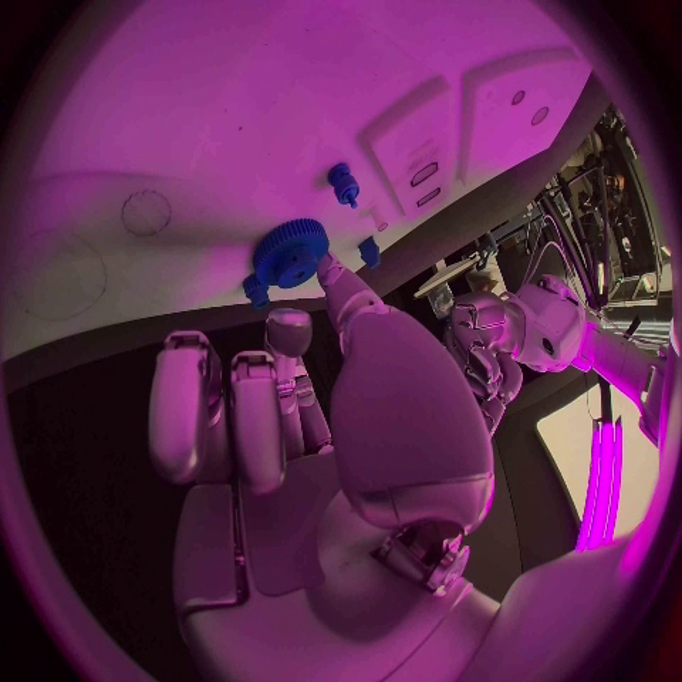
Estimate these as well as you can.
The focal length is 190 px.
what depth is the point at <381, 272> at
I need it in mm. about 347mm
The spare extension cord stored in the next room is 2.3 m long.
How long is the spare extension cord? The spare extension cord is 2.3 m long.
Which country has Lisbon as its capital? Portugal
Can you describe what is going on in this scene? A robot hand reaches toward a pale surface that has several blue parts on it, including a large toothed wheel. A second robot hand and arm are visible to the right, with cables and equipment behind it. The whole view has a strong pink-purple tint and is seen through a round wide-angle lens.
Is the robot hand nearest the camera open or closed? The hand looks partly open, with its fingers bent.
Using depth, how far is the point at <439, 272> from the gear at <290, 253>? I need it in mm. about 1518mm
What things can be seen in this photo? There are blue plastic parts including a toothed wheel, a pale surface with molded recesses, two robot hands, cables and glowing purple light strips.
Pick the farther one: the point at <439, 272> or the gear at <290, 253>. the point at <439, 272>
